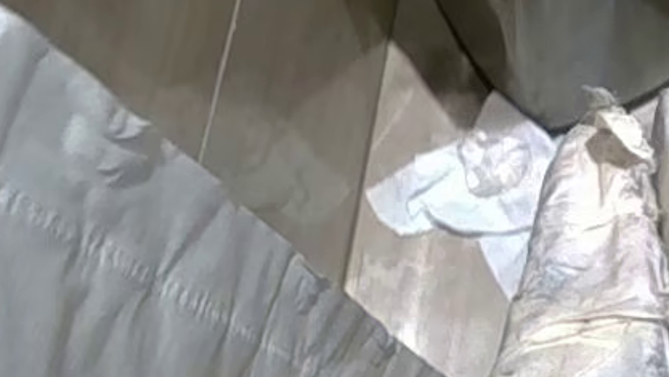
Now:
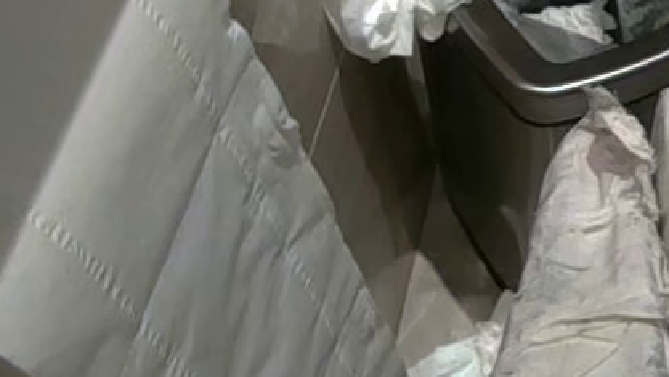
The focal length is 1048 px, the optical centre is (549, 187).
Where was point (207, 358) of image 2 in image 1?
out of view
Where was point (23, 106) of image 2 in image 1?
out of view
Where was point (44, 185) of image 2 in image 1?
out of view
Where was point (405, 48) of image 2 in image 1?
out of view
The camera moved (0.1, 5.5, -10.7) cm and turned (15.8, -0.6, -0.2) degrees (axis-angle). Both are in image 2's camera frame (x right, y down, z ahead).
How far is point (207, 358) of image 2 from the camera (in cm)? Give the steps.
In image 1: out of view, so can't triangulate
Estimated depth ≈ 25.5 cm
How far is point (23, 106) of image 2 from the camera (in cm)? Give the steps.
In image 1: out of view, so can't triangulate
Estimated depth ≈ 19.2 cm
